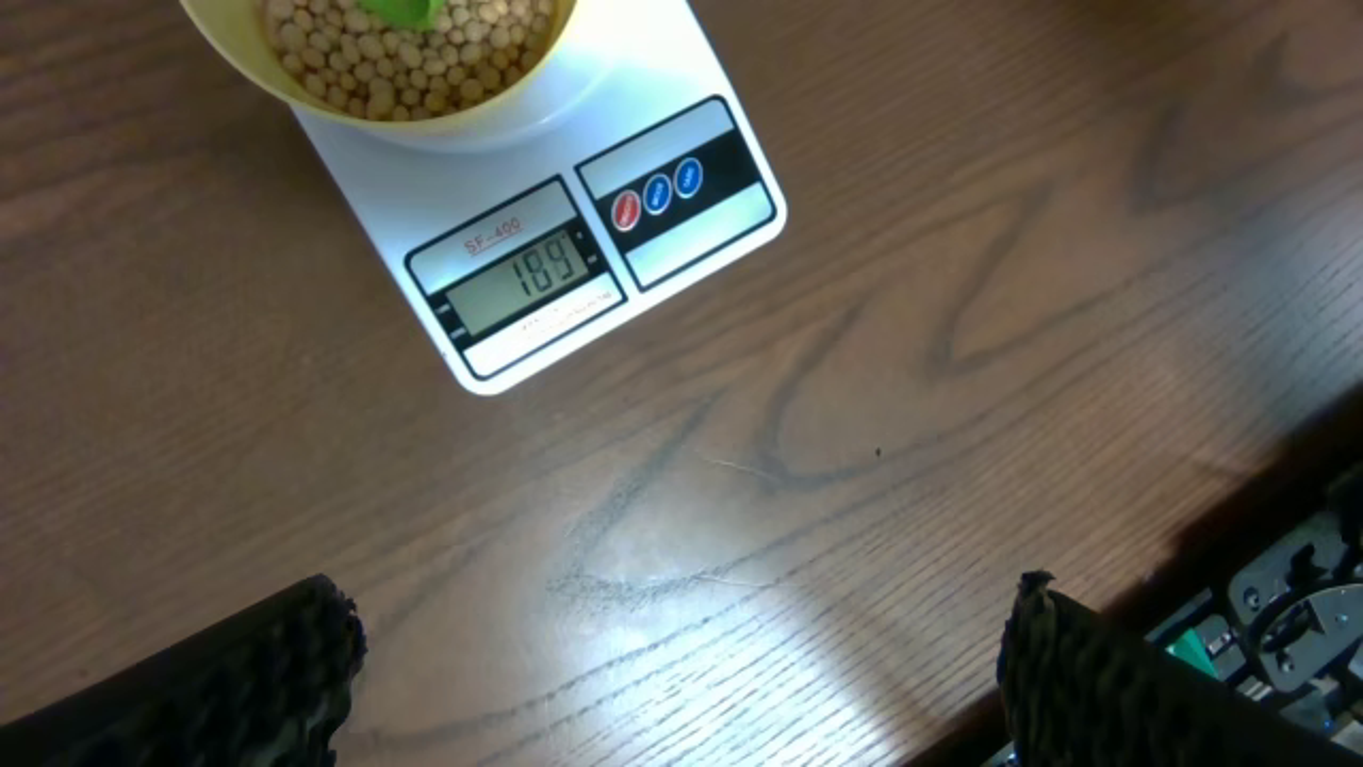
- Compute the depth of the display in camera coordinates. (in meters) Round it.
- 0.27 metres
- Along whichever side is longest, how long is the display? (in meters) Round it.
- 0.05 metres
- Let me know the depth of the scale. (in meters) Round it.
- 0.27 metres
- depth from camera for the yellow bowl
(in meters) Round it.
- 0.24 metres
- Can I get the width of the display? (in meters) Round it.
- 0.02 metres
